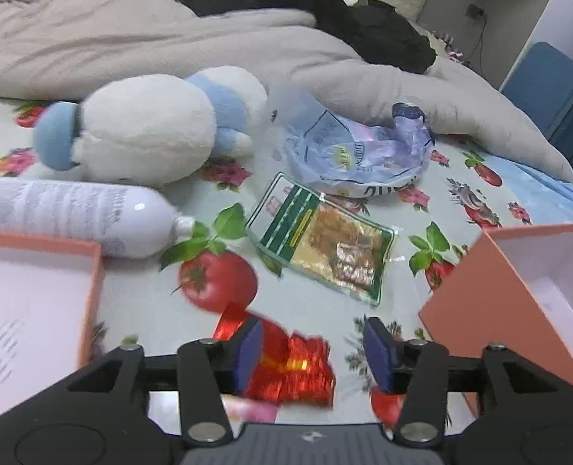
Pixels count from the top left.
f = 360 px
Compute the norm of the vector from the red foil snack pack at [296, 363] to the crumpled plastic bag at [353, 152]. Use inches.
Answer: 12.2 in or so.
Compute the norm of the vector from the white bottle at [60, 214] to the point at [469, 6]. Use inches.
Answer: 89.1 in or so.
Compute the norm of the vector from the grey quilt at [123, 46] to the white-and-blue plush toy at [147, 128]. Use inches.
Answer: 10.4 in or so.
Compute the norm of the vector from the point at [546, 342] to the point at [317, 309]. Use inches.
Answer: 7.7 in or so.
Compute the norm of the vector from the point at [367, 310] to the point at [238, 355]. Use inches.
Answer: 9.6 in or so.
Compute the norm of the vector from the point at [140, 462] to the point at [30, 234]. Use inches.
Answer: 10.6 in or so.
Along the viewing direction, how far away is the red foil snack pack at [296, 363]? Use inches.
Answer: Looks like 9.9 in.
